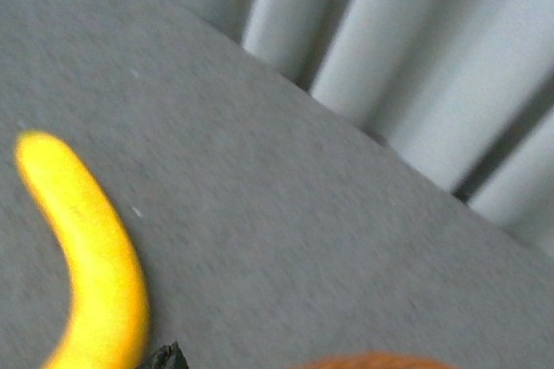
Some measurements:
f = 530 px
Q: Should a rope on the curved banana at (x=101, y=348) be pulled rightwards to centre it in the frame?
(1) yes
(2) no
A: 1
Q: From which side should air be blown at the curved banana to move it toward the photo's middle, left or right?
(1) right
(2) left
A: 2
